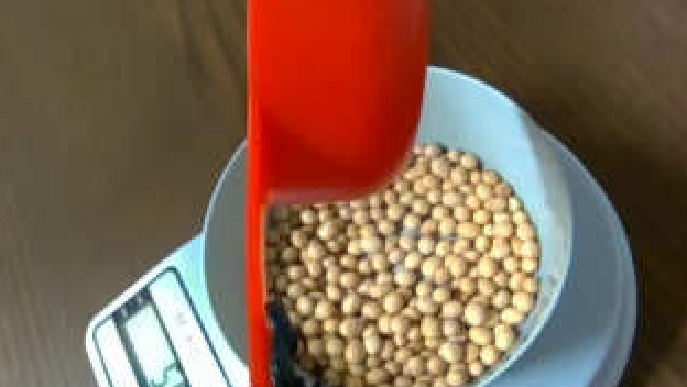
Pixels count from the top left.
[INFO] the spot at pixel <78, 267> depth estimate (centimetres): 36.3
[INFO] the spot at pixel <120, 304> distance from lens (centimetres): 32.4
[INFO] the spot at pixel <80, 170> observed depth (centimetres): 38.9
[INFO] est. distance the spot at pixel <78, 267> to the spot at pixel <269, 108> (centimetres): 28.8
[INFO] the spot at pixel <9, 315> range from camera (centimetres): 36.5
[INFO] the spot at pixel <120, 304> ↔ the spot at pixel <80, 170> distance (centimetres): 10.2
